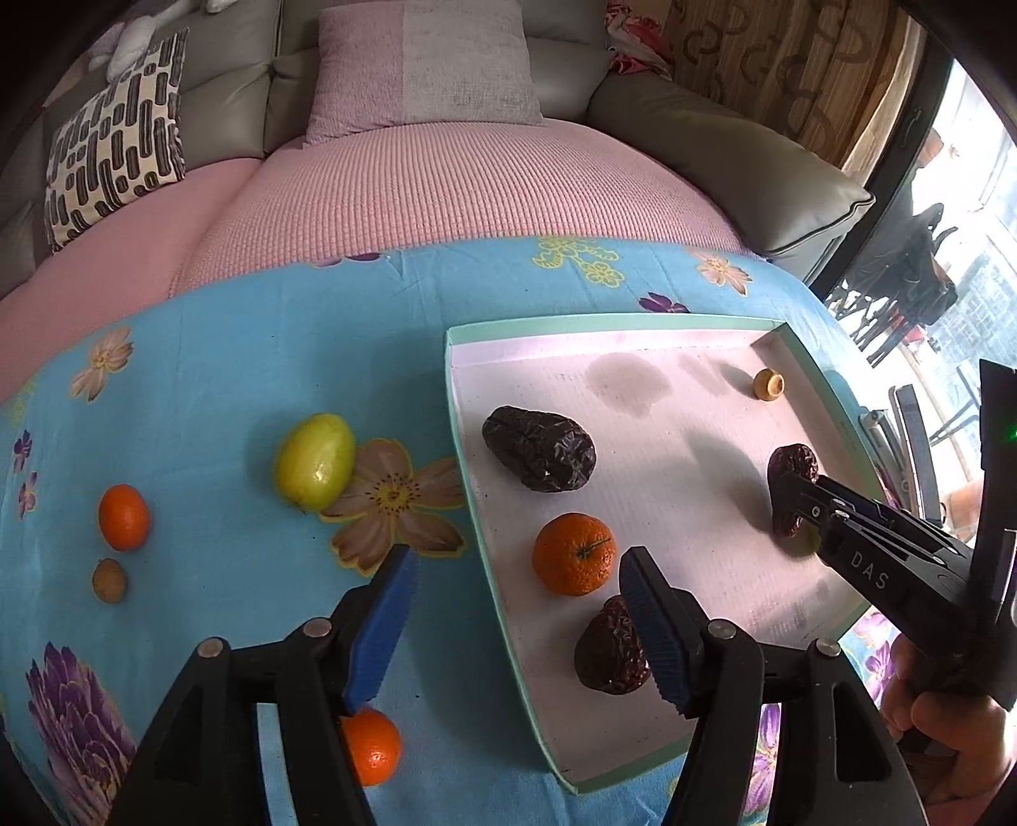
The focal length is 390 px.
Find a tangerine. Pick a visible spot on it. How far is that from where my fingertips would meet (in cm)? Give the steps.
Where the fingertips would meet: at (514, 549), depth: about 13.1 cm
Tangerine: at (573, 549), depth: about 15.4 cm
Forward = object depth - fingertip depth = 15.4 - 13.1 = 2.3 cm
Right of the fingertips: about 2.4 cm
Down from the fingertips: about 0.6 cm
Distance = sqrt(forward^2 + right^2 + down^2) = sqrt(2.3^2 + 2.4^2 + 0.6^2) = 3.4 cm
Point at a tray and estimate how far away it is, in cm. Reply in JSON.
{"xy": [665, 403], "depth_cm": 23.7}
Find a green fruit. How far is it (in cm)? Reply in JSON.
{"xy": [316, 457], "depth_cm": 16.1}
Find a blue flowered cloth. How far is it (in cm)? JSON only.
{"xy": [238, 385], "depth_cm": 20.1}
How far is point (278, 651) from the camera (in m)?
0.07
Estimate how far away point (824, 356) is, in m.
0.31
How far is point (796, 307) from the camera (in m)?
0.34
